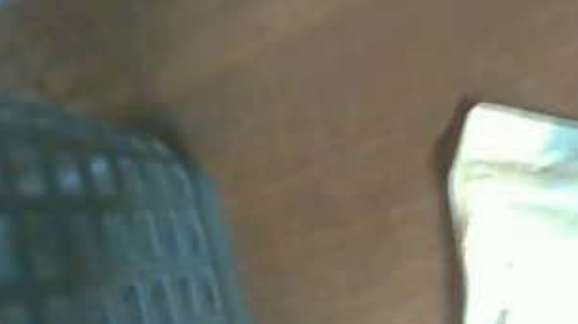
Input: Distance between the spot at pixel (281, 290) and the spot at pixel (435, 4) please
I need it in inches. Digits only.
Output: 8.1
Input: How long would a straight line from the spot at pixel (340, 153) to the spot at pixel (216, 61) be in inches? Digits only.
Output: 4.5
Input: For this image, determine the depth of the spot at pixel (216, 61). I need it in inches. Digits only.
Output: 17.2
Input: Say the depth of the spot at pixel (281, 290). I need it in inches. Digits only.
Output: 16.0
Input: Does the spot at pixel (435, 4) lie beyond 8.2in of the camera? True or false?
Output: True
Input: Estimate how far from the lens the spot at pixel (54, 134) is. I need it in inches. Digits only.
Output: 11.9
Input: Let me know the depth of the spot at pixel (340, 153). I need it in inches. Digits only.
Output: 15.3
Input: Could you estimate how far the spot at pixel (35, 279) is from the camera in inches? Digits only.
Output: 10.1
